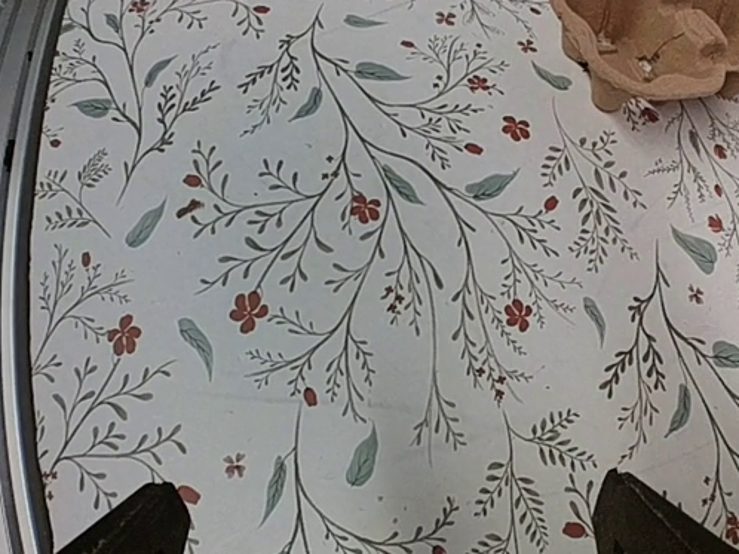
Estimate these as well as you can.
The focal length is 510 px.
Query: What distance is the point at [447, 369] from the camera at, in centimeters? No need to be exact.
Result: 22 cm.
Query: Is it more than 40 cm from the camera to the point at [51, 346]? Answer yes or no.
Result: No.
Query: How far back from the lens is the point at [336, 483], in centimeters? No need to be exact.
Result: 20 cm.
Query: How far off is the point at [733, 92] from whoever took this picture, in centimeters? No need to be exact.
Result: 26 cm.
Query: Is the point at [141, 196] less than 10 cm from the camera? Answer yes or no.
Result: No.
